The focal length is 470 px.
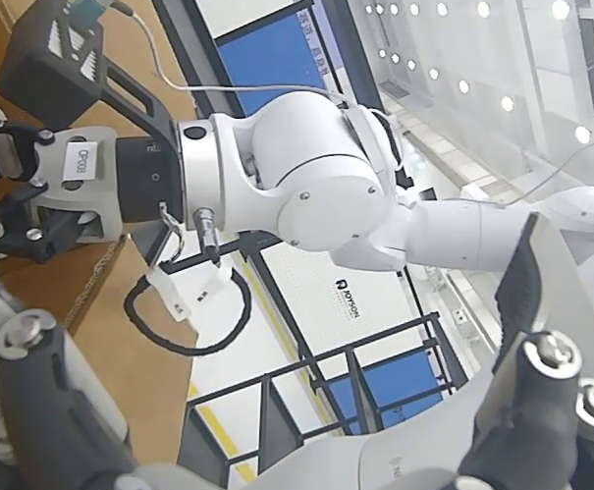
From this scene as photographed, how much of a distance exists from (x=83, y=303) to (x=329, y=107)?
0.214 meters

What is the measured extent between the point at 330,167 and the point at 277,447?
156.2 cm

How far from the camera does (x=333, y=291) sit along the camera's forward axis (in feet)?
12.261

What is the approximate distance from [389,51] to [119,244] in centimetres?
681.4

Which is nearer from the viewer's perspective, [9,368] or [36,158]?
[9,368]

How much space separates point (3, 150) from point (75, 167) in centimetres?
6.8

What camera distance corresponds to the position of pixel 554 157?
217.46 inches

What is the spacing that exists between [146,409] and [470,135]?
266.72 inches

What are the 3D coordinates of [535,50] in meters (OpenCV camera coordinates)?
(2.714, -2.196, 5.081)

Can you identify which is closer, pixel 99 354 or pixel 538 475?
pixel 538 475

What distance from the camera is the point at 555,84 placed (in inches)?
203.22

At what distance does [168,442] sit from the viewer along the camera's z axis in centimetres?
34.4

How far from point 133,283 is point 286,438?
155.1 cm

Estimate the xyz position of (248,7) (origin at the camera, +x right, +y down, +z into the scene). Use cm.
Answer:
(-30.1, -147.8, 279.8)

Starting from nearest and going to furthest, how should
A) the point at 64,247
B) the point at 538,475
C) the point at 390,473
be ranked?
the point at 538,475, the point at 64,247, the point at 390,473

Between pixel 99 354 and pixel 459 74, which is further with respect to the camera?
pixel 459 74

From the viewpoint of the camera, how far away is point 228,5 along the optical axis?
2.787 metres

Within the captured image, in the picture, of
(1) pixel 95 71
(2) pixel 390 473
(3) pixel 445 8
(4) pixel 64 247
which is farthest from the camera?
(3) pixel 445 8

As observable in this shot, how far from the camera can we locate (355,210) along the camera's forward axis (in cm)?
30.6

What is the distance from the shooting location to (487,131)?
6288 mm

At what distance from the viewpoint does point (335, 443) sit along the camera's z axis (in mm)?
517

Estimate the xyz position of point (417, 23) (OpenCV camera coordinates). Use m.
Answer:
(1.683, -3.078, 6.245)

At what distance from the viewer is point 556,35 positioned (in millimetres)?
4869
